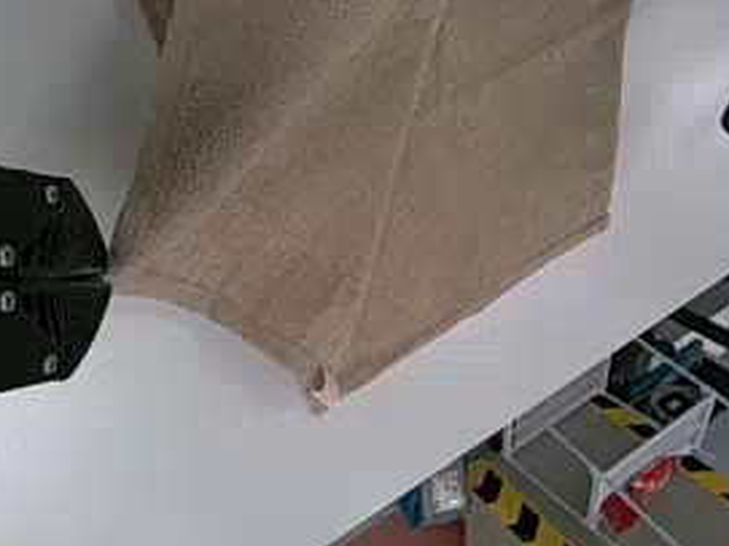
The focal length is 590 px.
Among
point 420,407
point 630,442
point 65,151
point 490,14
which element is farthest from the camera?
point 630,442

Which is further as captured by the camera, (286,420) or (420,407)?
(420,407)

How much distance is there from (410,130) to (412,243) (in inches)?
3.33

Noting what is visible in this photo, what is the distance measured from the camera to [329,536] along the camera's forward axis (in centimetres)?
55.2

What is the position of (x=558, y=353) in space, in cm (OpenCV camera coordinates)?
(20.0, 8.4, 63.1)

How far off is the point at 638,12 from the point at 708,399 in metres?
1.967

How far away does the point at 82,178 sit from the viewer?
0.283 meters

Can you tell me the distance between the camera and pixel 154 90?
0.931 ft

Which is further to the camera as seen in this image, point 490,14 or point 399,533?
point 399,533

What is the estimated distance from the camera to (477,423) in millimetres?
604

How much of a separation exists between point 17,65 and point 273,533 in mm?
418

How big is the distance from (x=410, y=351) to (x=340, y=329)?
85 mm

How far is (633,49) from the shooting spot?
1.567 feet

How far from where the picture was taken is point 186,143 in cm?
27.5

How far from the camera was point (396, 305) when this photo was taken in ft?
1.456

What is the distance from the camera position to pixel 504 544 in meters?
2.308

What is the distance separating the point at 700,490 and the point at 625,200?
206.8 cm

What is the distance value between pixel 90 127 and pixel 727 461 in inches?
104.00

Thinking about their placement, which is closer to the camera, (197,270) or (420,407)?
(197,270)

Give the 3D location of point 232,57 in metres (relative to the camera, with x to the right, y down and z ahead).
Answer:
(-0.064, -0.105, 0.279)

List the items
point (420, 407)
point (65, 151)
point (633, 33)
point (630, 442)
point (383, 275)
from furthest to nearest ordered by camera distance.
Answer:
point (630, 442) > point (420, 407) > point (633, 33) > point (383, 275) > point (65, 151)

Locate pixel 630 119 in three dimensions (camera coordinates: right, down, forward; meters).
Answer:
(0.223, -0.130, 0.518)

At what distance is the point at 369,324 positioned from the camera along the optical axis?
1.424ft
